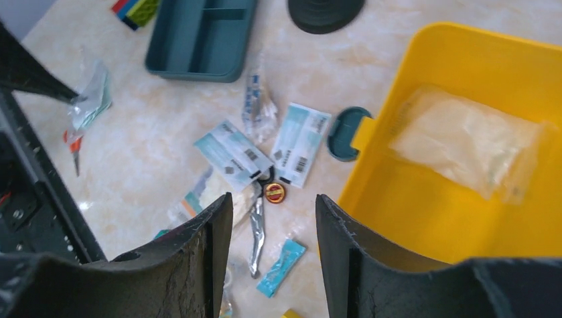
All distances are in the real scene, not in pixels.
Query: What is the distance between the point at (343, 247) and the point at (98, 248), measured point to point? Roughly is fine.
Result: 0.47m
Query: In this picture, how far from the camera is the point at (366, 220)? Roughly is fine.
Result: 0.33m
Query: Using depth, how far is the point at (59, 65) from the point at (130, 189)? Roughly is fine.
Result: 0.31m
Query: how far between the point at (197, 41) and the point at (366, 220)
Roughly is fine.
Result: 0.34m
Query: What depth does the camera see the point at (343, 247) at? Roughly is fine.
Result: 0.09m
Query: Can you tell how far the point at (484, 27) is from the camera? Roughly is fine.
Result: 0.34m
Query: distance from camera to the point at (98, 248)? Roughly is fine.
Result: 0.44m
